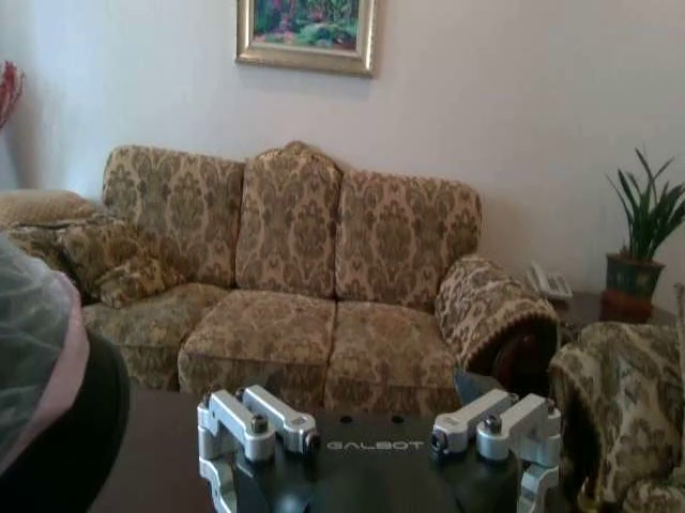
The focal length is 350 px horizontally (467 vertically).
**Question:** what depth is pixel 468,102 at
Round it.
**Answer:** about 204 cm

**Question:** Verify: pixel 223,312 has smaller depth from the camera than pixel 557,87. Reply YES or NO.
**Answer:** YES

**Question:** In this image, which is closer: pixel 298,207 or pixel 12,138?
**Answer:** pixel 298,207

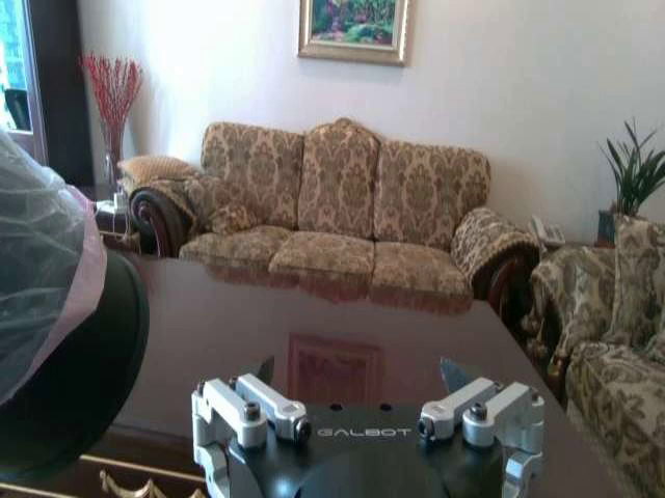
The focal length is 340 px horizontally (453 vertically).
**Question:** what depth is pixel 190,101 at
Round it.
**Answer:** about 272 cm

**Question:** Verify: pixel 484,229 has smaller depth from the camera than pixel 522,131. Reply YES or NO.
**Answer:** YES

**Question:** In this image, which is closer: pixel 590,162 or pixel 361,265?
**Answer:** pixel 361,265

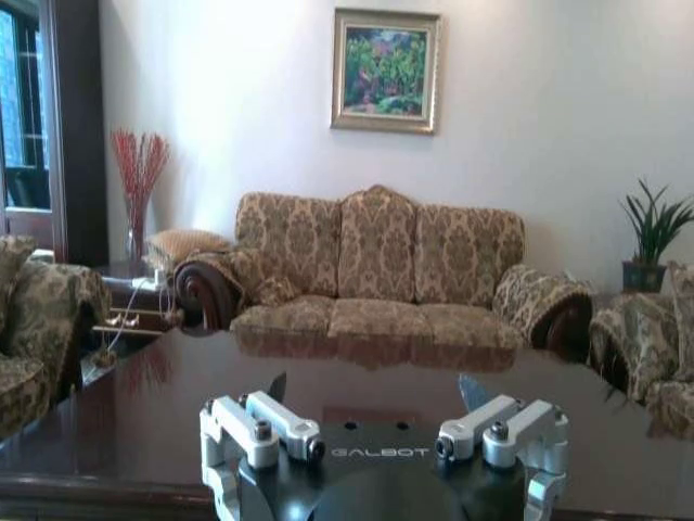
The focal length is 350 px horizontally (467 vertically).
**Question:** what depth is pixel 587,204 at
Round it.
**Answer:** about 270 cm

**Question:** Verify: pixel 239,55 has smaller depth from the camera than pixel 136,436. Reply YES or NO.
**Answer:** NO

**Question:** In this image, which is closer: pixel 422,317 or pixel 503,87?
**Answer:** pixel 422,317

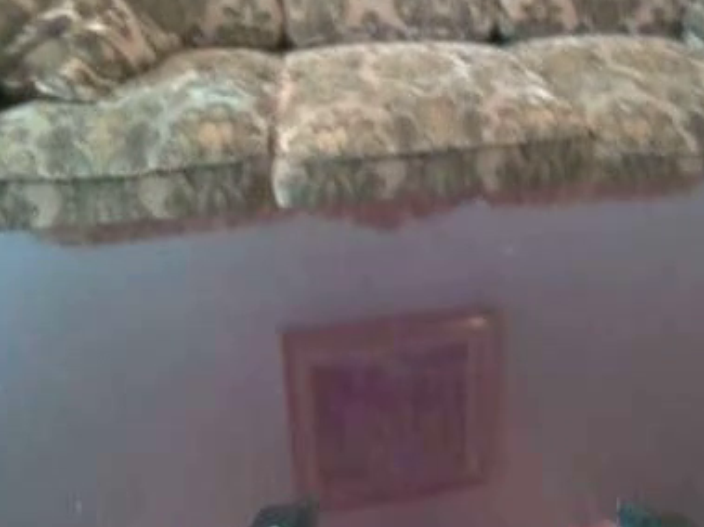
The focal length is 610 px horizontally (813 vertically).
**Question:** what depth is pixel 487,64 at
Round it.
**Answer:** about 131 cm

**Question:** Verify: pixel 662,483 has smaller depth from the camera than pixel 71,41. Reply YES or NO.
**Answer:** YES

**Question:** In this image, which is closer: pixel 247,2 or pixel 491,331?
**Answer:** pixel 491,331

